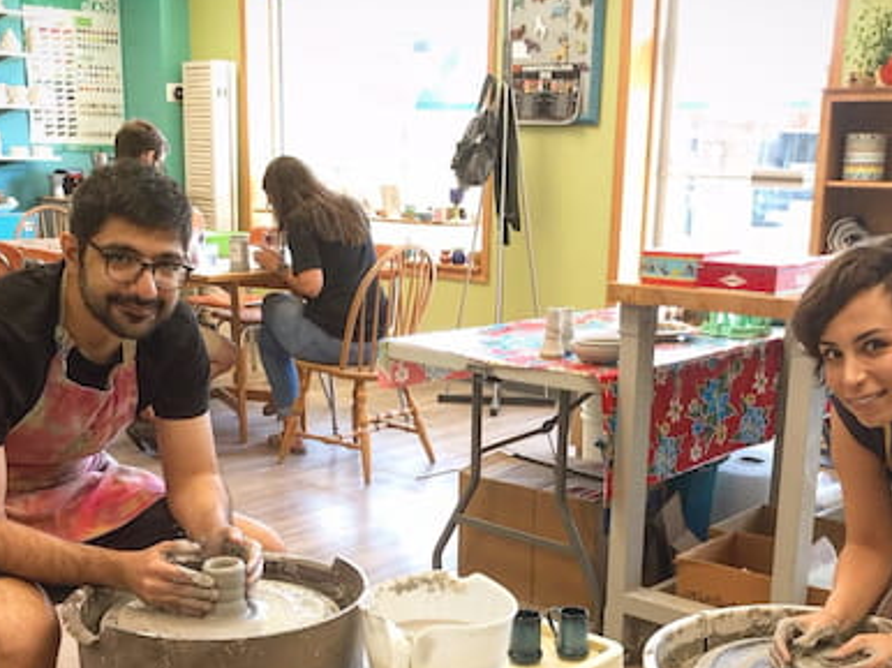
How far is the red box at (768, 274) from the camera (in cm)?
243.2
